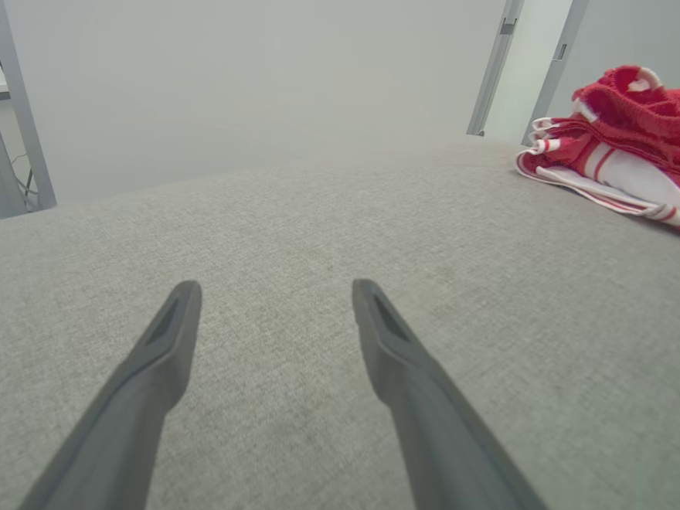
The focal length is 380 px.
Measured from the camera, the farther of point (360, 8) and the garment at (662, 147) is point (360, 8).
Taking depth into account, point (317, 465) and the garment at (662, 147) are 342 millimeters apart.
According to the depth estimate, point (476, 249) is 233 millimeters from the camera.
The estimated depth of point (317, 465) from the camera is 108 millimeters.
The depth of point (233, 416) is 116 millimeters.
